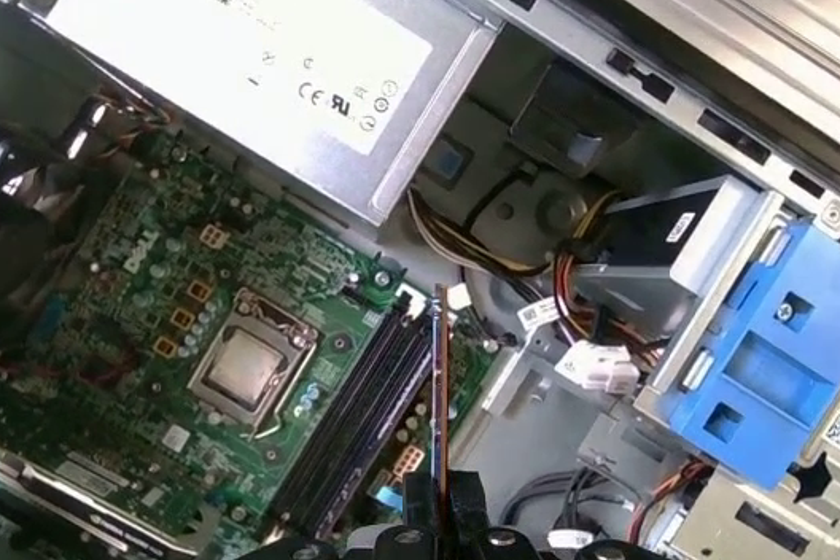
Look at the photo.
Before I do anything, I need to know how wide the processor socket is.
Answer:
Approx. 5 cm.
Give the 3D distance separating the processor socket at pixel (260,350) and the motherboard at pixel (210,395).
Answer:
Approx. 4 cm.
